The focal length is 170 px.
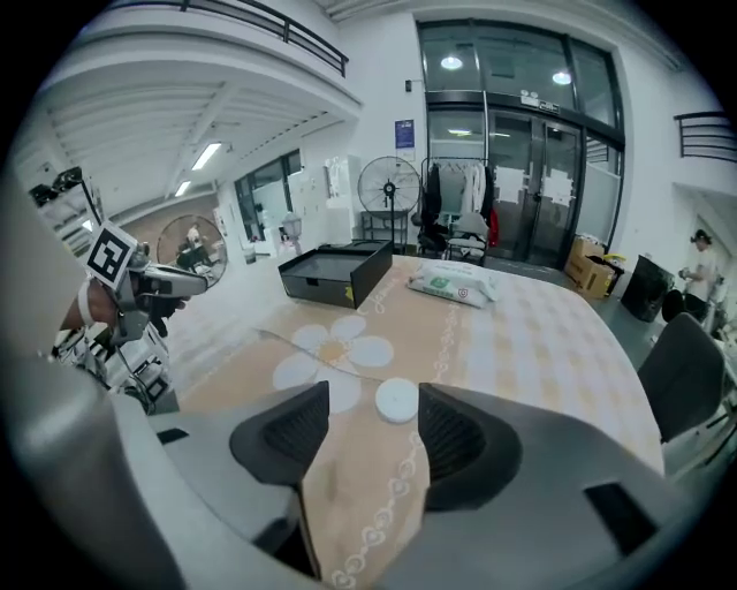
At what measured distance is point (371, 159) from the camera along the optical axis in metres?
2.429

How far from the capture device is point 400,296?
383 millimetres

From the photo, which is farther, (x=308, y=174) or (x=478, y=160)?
(x=308, y=174)

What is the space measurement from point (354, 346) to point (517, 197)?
3413 millimetres

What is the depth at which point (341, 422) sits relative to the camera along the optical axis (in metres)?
0.171

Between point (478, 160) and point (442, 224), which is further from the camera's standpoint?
point (442, 224)

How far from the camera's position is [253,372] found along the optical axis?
22.6cm

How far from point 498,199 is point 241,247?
7104 mm

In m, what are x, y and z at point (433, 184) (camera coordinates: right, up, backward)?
(0.878, 1.687, -2.230)

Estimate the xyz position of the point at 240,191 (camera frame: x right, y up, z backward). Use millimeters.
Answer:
(-4160, 3339, -4119)

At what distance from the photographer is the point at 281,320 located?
0.333 meters

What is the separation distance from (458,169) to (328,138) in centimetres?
232.6

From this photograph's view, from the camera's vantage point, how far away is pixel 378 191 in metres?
2.588

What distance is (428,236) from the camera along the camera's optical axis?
2.595 m

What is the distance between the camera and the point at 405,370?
0.226m

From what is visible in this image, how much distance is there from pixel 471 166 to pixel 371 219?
1768 mm

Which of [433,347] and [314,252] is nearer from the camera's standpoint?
[433,347]

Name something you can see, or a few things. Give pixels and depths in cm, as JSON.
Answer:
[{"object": "tape measure", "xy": [397, 399], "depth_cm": 18.1}]
